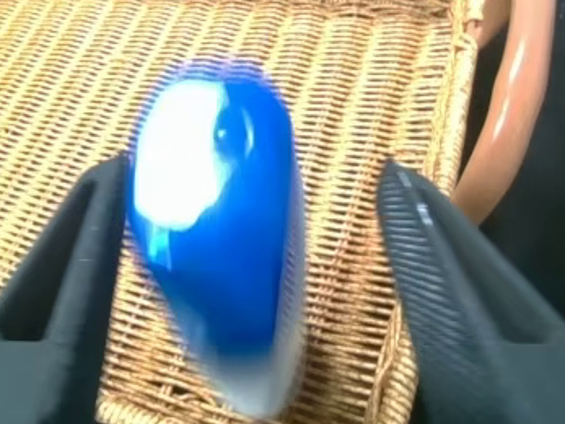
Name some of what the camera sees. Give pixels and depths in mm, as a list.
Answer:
- basket floor (21, 147): 324 mm

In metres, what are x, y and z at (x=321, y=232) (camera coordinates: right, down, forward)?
(0.018, 0.010, 0.269)

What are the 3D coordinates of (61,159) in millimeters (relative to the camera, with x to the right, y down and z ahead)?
(-139, -33, 317)

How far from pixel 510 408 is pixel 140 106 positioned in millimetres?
291

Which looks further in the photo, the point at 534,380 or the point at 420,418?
the point at 420,418

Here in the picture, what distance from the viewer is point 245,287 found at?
99 millimetres

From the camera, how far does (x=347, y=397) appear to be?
0.750ft

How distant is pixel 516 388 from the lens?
3.31 inches

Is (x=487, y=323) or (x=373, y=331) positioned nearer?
(x=487, y=323)

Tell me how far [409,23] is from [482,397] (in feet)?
0.922

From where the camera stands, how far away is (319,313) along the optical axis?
0.813 ft

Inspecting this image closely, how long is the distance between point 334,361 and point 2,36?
13.81 inches

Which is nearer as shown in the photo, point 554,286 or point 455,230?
point 455,230

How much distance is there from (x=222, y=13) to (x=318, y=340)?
23.4 cm

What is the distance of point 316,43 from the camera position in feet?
1.095

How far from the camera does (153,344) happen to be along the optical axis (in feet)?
0.819

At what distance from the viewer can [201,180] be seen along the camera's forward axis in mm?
96

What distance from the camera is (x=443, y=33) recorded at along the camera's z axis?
12.65 inches
